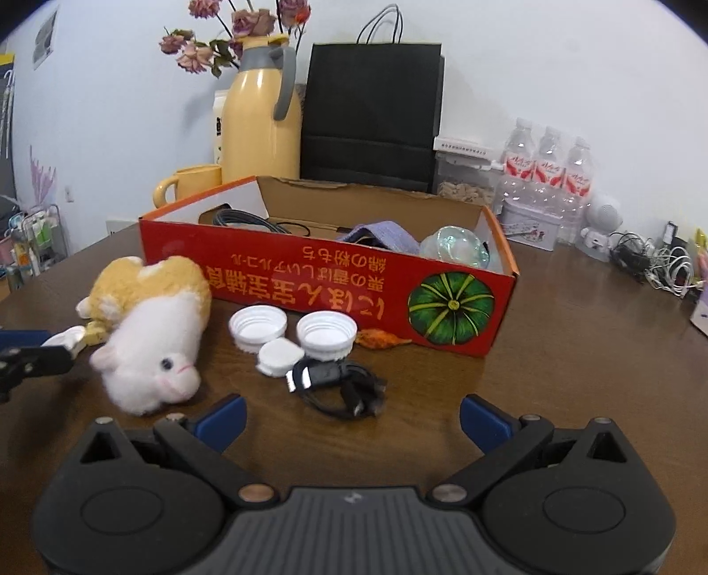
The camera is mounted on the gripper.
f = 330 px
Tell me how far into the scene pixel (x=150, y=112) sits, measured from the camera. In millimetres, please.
It's 735 millimetres away.
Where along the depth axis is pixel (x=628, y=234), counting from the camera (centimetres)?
I'd say 48.0 centimetres.
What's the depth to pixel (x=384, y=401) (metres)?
That's 0.181 metres.
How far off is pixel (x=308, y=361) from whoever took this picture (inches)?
Roughly 7.8 inches.
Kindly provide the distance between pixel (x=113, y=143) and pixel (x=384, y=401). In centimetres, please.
131.0 centimetres or so.
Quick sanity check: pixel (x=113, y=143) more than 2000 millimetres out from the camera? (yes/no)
no
